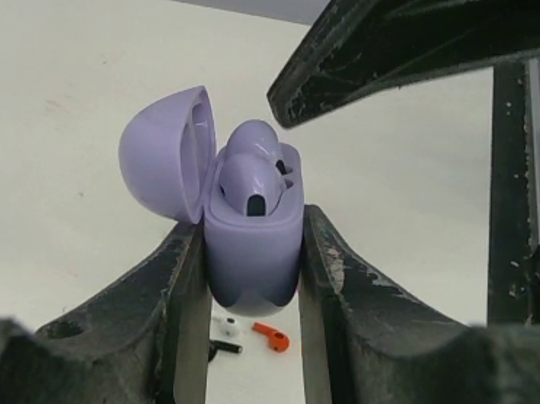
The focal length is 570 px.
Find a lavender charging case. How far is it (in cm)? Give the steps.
Position in the image: (172, 164)
Endpoints: (158, 101), (298, 278)
Apparent span = sqrt((298 - 158)**2 + (278 - 101)**2) = 226 px
Real span ~ 4.8 cm
Distance = focal length * real span / apparent span = 570 * 4.8 / 226 = 12.1 cm
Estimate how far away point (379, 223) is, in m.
0.507
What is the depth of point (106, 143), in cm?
57.6
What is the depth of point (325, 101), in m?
0.146
